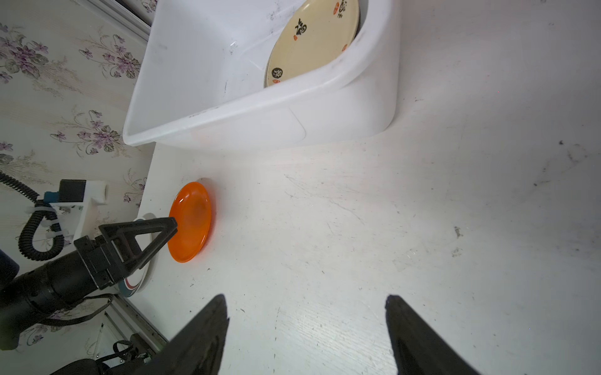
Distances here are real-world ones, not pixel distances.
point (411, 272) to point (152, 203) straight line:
25 in
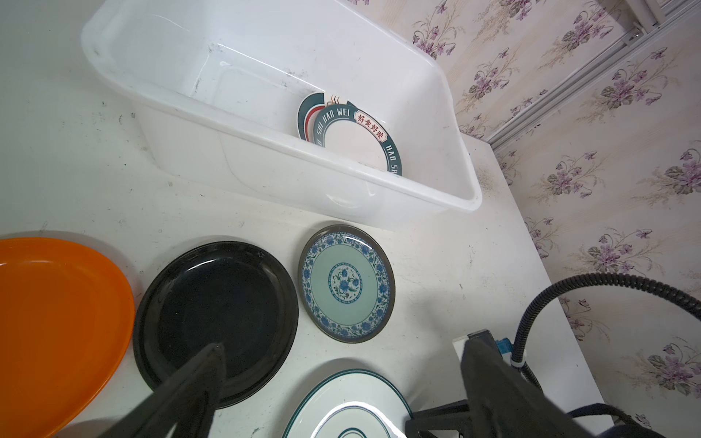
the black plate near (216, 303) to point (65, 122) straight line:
10 in
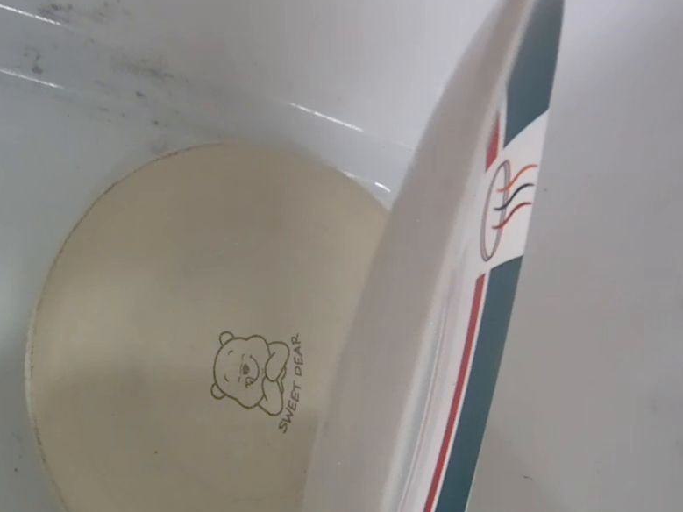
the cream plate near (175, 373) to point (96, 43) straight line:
6 in
